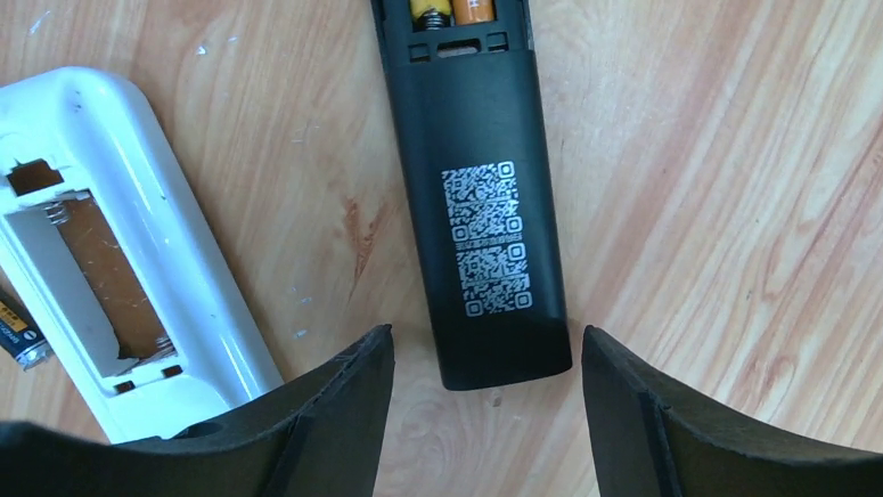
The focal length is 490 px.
Out of reach or not: with a 17 centimetres straight-line reach from the fingertips, is the dark battery out of reach? (Y/N)
N

In the picture, would the white remote at (125,251) be moved right or left to get to the black remote at (484,206)?
right

In the image, does the dark battery appear up or down from the black remote at (484,206)?
down

Taking the dark battery as the starting point, is the white remote at (125,251) up or down in the frame?
up

